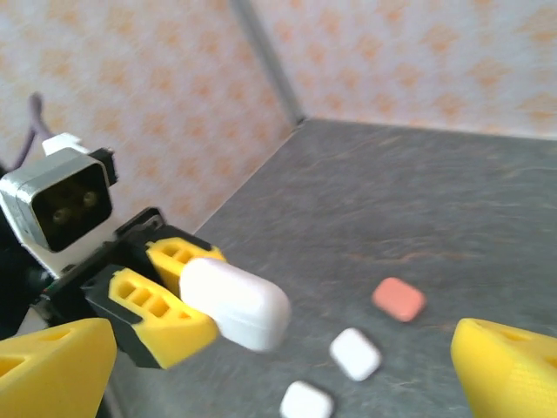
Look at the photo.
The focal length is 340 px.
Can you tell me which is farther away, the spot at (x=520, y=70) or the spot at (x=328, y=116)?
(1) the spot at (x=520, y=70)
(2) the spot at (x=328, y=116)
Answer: 2
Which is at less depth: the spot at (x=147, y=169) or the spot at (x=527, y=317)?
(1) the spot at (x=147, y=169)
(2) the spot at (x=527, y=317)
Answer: 2
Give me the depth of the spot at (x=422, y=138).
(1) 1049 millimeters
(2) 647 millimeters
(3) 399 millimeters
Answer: 2
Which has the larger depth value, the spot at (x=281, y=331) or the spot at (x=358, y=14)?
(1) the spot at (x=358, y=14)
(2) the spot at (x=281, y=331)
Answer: 1
